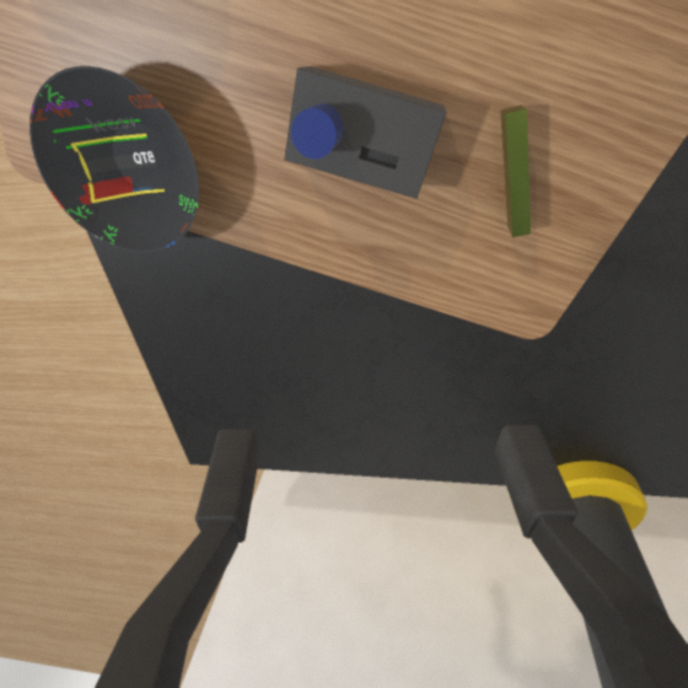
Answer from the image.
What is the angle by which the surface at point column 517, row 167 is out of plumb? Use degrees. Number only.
90
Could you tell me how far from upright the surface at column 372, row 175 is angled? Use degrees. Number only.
90
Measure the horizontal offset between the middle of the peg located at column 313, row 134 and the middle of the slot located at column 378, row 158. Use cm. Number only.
3.2
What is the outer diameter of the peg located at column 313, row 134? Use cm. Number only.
2.1
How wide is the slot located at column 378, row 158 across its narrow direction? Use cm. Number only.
0.6
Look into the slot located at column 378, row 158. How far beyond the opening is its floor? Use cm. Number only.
0.6
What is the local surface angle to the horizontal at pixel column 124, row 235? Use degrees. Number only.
51
